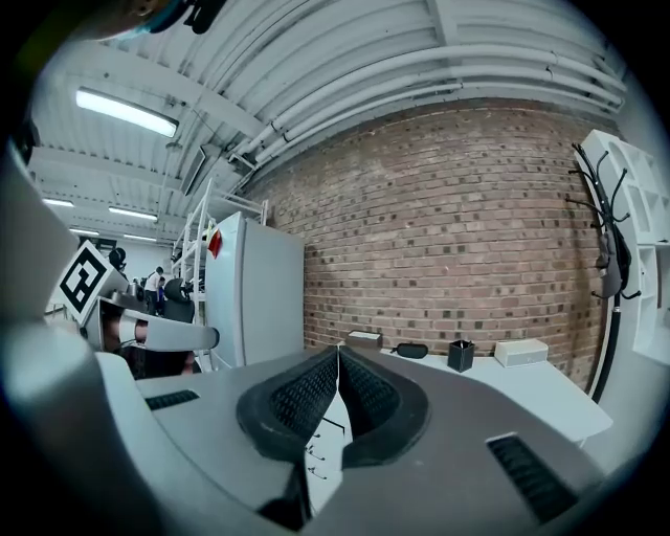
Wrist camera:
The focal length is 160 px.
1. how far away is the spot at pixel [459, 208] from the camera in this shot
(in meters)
0.743 m
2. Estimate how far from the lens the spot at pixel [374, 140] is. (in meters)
1.042 m
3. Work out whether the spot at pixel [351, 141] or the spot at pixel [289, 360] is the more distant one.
the spot at pixel [351, 141]
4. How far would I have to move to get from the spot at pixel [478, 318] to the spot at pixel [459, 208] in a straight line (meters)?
0.615 m
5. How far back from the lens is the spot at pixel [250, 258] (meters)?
0.797 m
